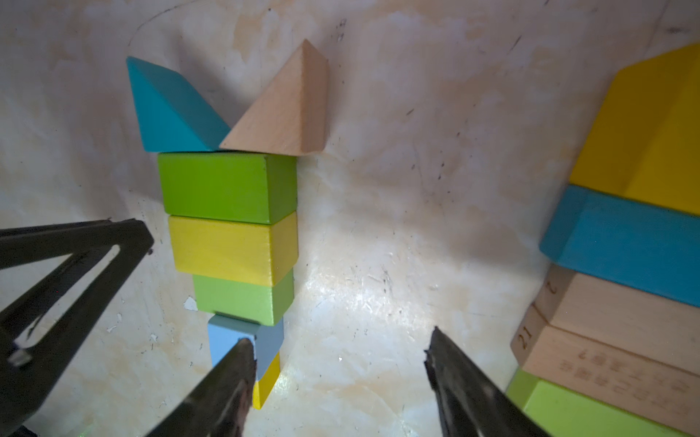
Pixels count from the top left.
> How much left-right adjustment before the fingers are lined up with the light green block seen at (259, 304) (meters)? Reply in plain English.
Lining my fingers up with the light green block seen at (259, 304) takes a sideways move of 0.044 meters left.
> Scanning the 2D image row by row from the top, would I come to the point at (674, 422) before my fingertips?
No.
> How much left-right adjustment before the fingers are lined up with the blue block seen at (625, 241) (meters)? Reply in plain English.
Lining my fingers up with the blue block seen at (625, 241) takes a sideways move of 0.104 meters right.
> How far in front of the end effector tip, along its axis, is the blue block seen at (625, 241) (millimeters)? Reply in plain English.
Moving straight along its axis, the tool tip reaches the level of the blue block seen at (625, 241) after 14 millimeters.
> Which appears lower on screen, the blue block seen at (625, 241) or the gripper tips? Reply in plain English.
In the shot, the gripper tips appear lower than the blue block seen at (625, 241).
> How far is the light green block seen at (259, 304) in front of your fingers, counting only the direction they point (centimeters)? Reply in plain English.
Measured along the approach axis, the fingertips are short of the light green block seen at (259, 304) by 3.2 centimeters.
